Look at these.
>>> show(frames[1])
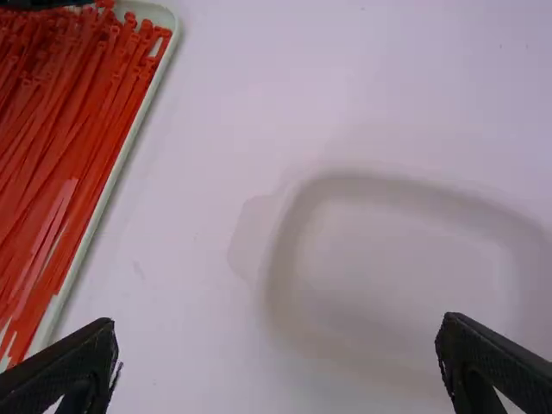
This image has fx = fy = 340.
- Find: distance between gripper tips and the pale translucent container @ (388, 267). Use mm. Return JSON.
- {"estimate_mm": 177}
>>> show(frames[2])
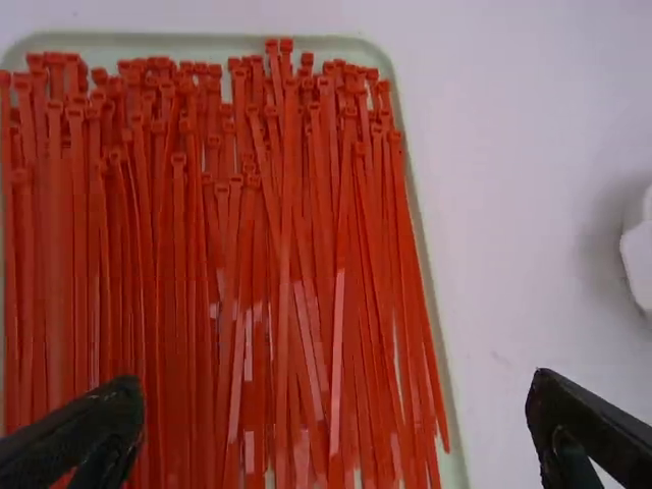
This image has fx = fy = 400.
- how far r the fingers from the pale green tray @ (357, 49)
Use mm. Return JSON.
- {"estimate_mm": 285}
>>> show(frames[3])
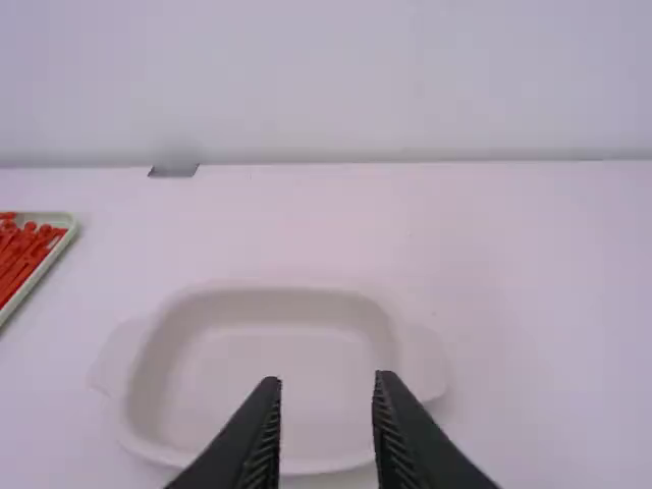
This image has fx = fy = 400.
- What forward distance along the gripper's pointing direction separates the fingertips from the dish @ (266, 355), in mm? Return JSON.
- {"estimate_mm": 180}
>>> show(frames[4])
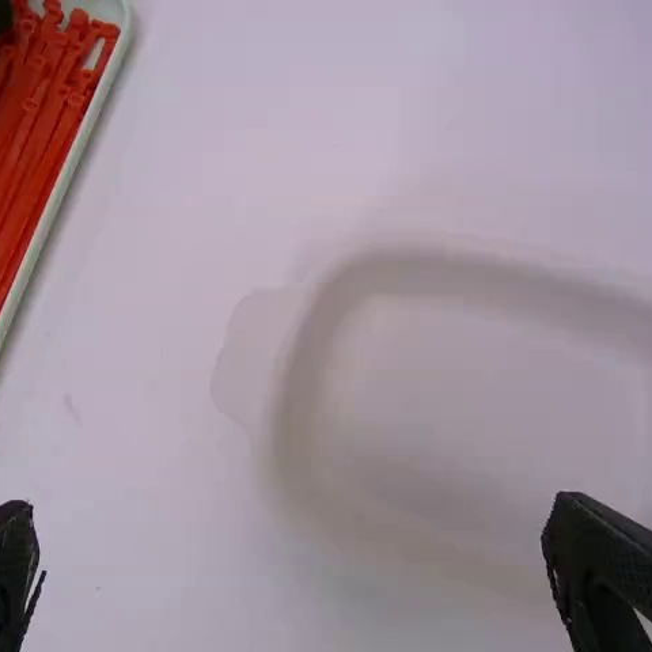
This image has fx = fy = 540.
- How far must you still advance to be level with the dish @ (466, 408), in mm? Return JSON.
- {"estimate_mm": 141}
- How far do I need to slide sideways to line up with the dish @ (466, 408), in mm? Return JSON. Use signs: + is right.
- {"right_mm": 81}
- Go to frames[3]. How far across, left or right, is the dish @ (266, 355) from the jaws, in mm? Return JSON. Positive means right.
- {"right_mm": -50}
